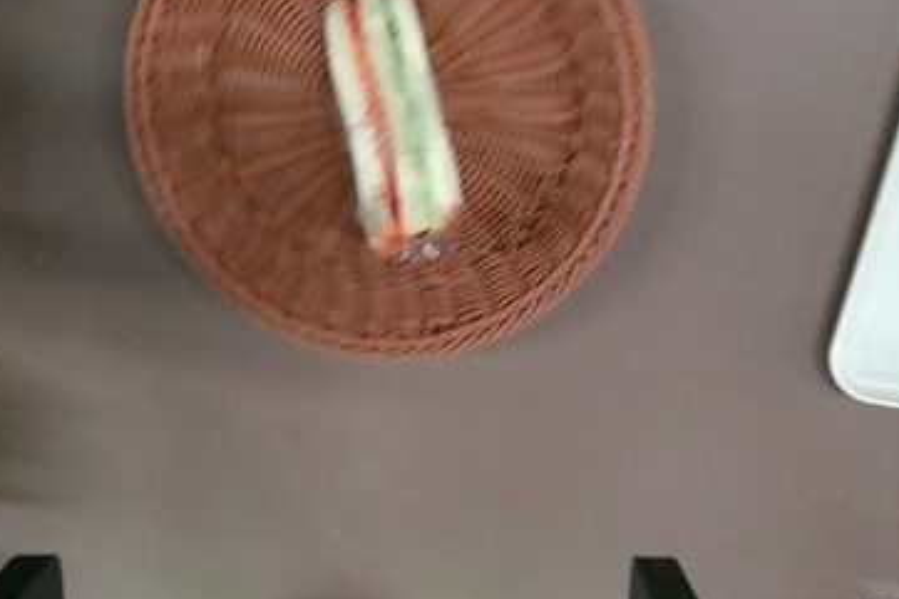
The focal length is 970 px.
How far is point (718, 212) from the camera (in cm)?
58.9
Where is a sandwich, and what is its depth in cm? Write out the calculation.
Pixel: (388, 120)
Opposite edges: (346, 134), (443, 114)
Size in the image = sqrt((443 - 346)^2 + (134 - 114)^2) = 99 px
Actual size: about 5.1 cm
Depth = focal length * actual size / size in the image = 970 * 5.1 / 99 = 50.0 cm
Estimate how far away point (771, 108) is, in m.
0.565
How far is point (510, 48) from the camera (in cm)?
55.3
